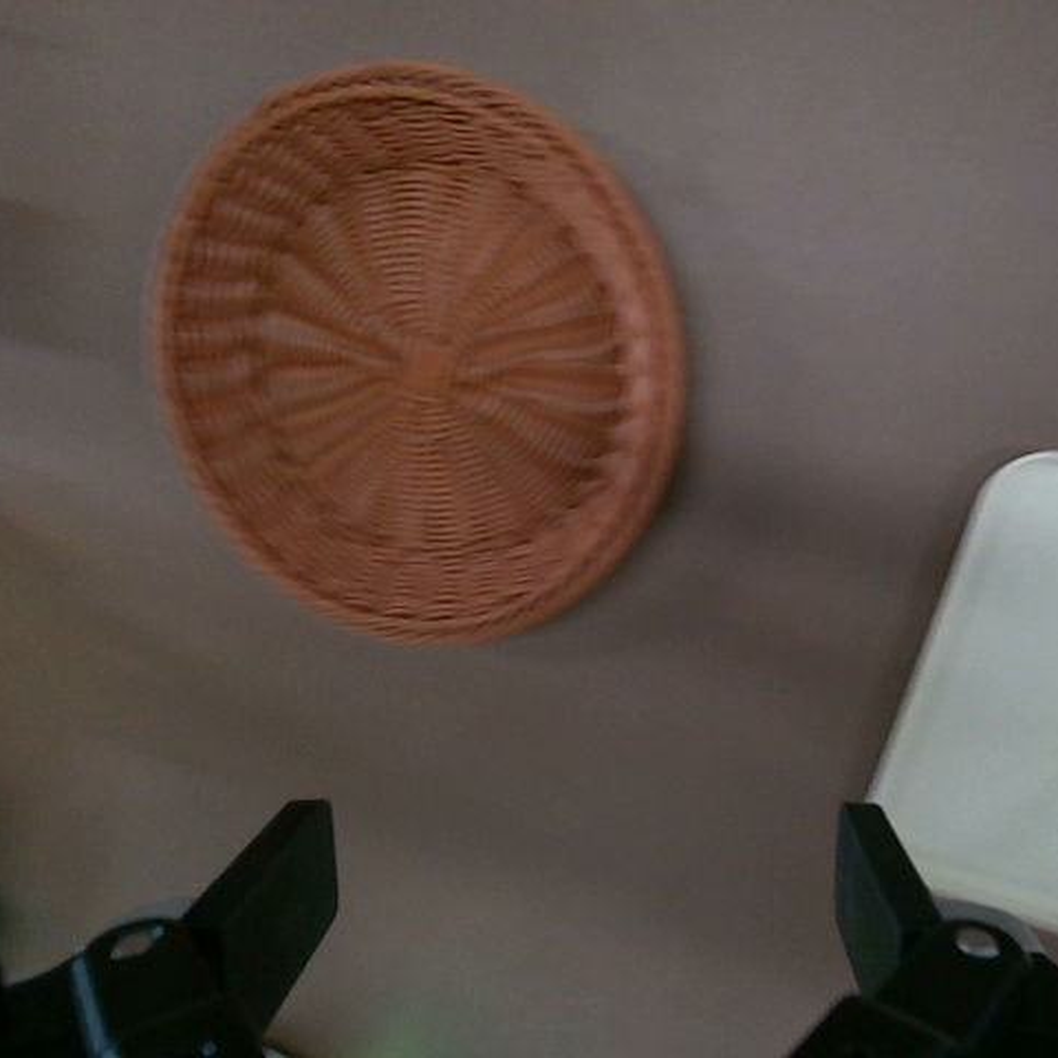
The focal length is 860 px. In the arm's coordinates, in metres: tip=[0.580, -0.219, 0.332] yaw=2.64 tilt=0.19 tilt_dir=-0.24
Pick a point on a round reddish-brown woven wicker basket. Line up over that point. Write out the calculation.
Round reddish-brown woven wicker basket: at (415, 349)
Going straight down, the gripper lands at: (736, 512)
Offset right in the image ≈ -0.177 m
Offset up in the image ≈ 0.090 m
Image right, in the arm's axes = (cos(yaw), sin(yaw)) = (cos(2.64), sin(2.64)) = (-0.877, 0.481)
Image up, in the arm's axes = (-sin(yaw), cos(yaw)) = (-0.481, -0.877)
Move = offset right * image right + offset up * image up = -0.177 * (-0.877, 0.481) + 0.090 * (-0.481, -0.877) = (0.112, -0.164) m
Target = tip + move = (0.580, -0.219) + (0.112, -0.164) = (0.692, -0.383) m
Length of the move = sqrt(0.112^2 + (-0.164)^2) = 0.199 m
Lined up to begin with (within 0.02 m)? 0.199 >= 0.02, so no
